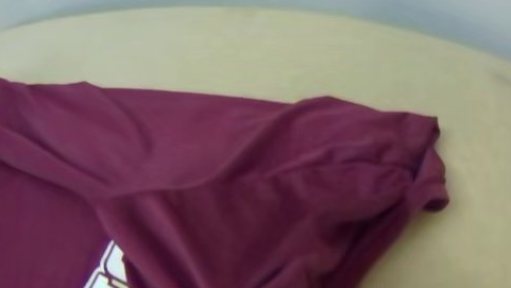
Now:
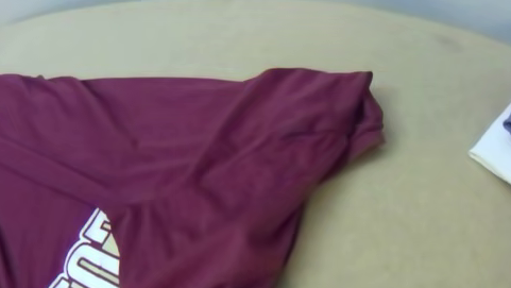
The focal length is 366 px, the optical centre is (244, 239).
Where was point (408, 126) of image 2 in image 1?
[471, 190]
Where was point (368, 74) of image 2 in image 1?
[434, 119]
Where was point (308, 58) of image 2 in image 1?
[351, 92]
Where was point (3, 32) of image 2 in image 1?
[0, 35]
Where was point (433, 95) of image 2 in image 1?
[496, 148]
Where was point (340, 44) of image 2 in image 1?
[388, 75]
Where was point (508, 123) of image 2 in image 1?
out of view
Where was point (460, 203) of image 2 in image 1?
out of view
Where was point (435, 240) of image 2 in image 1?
out of view
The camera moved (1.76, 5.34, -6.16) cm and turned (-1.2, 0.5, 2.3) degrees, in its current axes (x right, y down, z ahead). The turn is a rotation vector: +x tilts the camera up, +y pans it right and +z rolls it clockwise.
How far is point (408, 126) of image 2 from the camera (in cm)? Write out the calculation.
In image 1: (471, 190)
Lens distortion: too large to triangulate
Estimated depth ≈ 29.5 cm
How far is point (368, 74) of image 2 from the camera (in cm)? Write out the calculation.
In image 1: (434, 119)
Lens distortion: too large to triangulate
Estimated depth ≈ 28.6 cm
